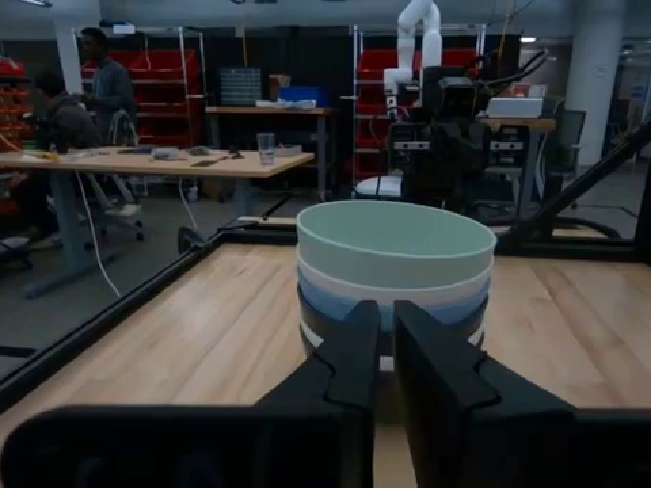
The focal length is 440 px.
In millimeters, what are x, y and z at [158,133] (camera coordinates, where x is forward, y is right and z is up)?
(4990, -1850, 1226)

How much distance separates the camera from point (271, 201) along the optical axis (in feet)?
15.126

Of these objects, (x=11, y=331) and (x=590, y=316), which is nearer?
(x=590, y=316)

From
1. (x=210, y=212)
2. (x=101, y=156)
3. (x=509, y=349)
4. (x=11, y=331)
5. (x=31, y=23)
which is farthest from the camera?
(x=31, y=23)

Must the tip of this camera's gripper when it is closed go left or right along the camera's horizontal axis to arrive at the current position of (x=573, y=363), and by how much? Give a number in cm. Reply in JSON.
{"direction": "right", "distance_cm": 23.6}

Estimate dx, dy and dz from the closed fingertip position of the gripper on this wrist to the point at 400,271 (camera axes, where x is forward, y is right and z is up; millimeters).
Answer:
(171, 31, 2)

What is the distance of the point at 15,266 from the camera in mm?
3270

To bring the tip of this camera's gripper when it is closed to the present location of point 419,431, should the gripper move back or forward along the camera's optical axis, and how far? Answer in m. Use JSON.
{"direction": "back", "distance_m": 0.026}

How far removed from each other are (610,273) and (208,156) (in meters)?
2.350

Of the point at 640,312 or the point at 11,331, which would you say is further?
the point at 11,331

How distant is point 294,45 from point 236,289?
4627mm

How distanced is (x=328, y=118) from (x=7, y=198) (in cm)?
285.3

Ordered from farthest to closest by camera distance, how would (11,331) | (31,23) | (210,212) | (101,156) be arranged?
(31,23)
(210,212)
(101,156)
(11,331)

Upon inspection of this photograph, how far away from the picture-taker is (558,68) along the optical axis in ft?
15.299

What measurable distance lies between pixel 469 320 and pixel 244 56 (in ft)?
16.685

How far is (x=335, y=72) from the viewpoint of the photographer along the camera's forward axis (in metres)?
4.628

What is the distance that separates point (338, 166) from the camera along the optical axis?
4768 mm

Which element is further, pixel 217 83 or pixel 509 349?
pixel 217 83

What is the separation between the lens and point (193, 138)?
4.903 metres

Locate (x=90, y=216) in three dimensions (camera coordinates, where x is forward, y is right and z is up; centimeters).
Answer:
(302.4, -156.8, 18.5)

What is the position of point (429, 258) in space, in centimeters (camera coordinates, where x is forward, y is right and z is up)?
(27.3, 6.5, -0.9)

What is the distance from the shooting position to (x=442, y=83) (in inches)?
22.90

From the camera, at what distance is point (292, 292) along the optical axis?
60.6 cm

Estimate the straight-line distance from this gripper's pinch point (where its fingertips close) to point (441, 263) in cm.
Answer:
17.6

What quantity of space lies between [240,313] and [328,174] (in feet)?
14.085

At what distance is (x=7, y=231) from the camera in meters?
3.315

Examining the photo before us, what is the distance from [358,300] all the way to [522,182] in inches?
99.24
